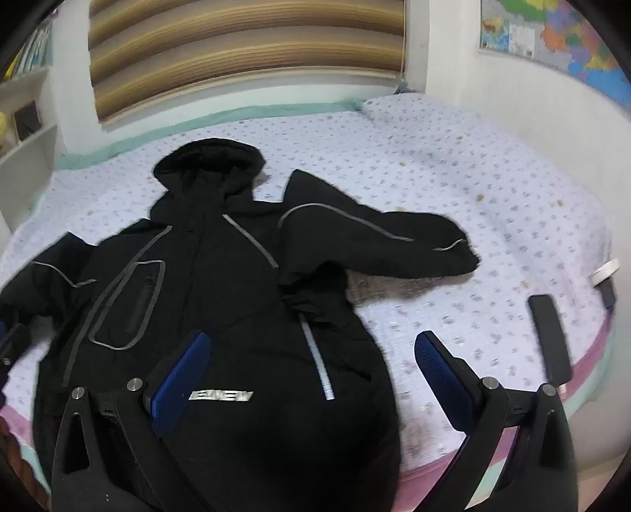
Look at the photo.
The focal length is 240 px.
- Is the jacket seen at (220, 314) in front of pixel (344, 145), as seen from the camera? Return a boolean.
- True
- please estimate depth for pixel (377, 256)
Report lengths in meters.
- Approximately 0.252 m
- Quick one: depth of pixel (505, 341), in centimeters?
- Approximately 26.2 cm
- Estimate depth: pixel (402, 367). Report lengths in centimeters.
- Approximately 25.9 cm
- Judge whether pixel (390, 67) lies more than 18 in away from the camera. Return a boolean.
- True
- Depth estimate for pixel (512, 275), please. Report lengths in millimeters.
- Approximately 340 mm
